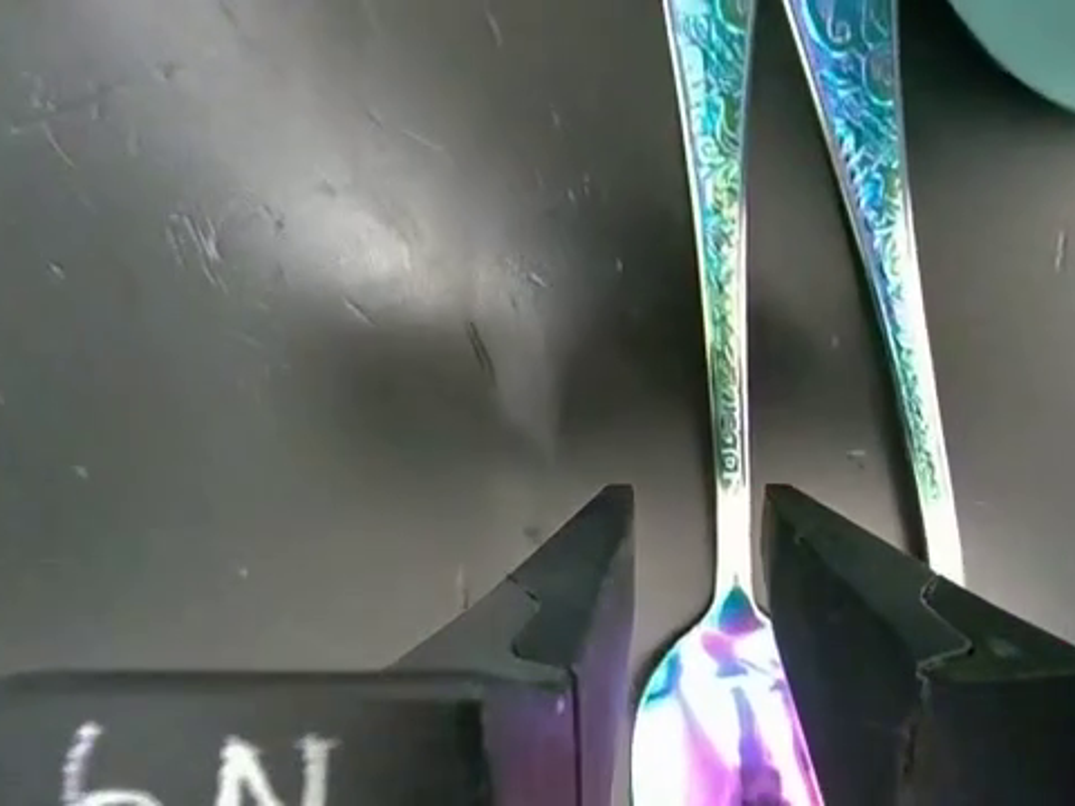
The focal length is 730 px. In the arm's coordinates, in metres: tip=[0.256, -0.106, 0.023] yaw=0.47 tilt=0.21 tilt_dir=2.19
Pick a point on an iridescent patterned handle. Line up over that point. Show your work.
Iridescent patterned handle: pixel (840, 68)
Spot straight below the gripper: (707, 477)
Gap right in the image ≈ 0.021 m
Gap up in the image ≈ 0.071 m
Image right, in the arm's axes = (cos(yaw), sin(yaw)) = (cos(0.47), sin(0.47)) = (0.892, 0.453)
Image up, in the arm's axes = (-sin(yaw), cos(yaw)) = (-0.453, 0.892)
Move = gap right · image right + gap up · image up = 0.021 · (0.892, 0.453) + 0.071 · (-0.453, 0.892) = (-0.013, 0.073) m
Target = tip + move = (0.256, -0.106) + (-0.013, 0.073) = (0.243, -0.033) m
Length of the move = √((-0.013)² + 0.073²) = 0.074 m
Already lined up (within 0.02 m)? 0.074 ≥ 0.02, so no
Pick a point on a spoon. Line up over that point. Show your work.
Spoon: pixel (717, 742)
Spot straight below the gripper: (707, 477)
Gap right in the image ≈ 0.001 m
Gap up in the image ≈ -0.046 m
Image right, in the arm's axes = (cos(yaw), sin(yaw)) = (cos(0.47), sin(0.47)) = (0.892, 0.453)
Image up, in the arm's axes = (-sin(yaw), cos(yaw)) = (-0.453, 0.892)
Move = gap right · image right + gap up · image up = 0.001 · (0.892, 0.453) + (-0.046) · (-0.453, 0.892) = (0.022, -0.041) m
Target = tip + move = (0.256, -0.106) + (0.022, -0.041) = (0.278, -0.147) m
Length of the move = √(0.022² + (-0.041)²) = 0.047 m
Already lined up (within 0.02 m)? 0.047 ≥ 0.02, so no
